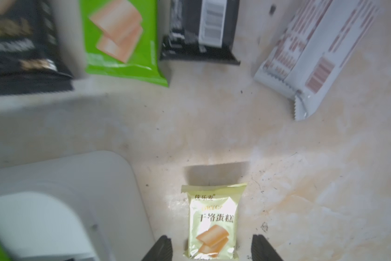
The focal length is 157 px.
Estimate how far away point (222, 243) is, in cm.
14.0
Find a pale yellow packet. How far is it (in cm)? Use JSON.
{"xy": [213, 221], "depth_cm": 13.4}
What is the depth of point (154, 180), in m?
0.14
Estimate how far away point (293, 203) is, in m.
0.15
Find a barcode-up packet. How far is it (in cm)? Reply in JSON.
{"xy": [205, 32], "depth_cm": 9.5}
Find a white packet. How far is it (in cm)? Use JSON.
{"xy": [314, 48], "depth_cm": 10.4}
